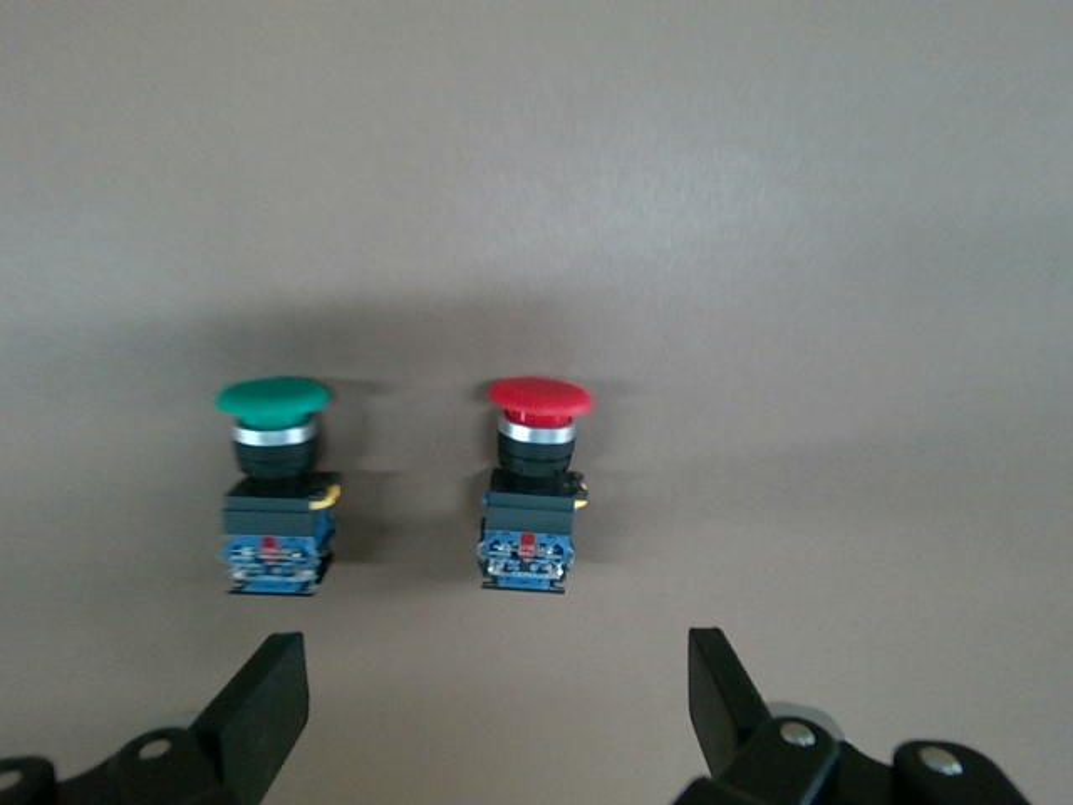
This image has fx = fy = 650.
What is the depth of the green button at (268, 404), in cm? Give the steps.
Real size: about 3.8 cm
Opposite edges: (217, 404), (327, 404)
Apparent size = 327 - 217 = 110 px
Distance from the camera = focal length * real size / apparent size = 650 * 3.8 / 110 = 22.5 cm
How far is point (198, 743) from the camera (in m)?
0.107
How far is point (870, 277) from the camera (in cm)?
25.8
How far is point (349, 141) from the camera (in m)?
0.242
